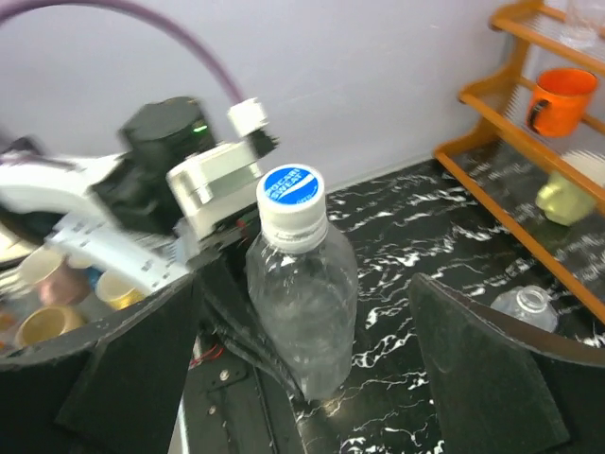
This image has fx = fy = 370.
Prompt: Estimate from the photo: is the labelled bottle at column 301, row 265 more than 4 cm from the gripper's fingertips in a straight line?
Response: no

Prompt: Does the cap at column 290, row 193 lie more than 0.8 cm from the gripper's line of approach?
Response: yes

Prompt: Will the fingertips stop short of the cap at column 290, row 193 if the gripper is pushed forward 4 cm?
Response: no

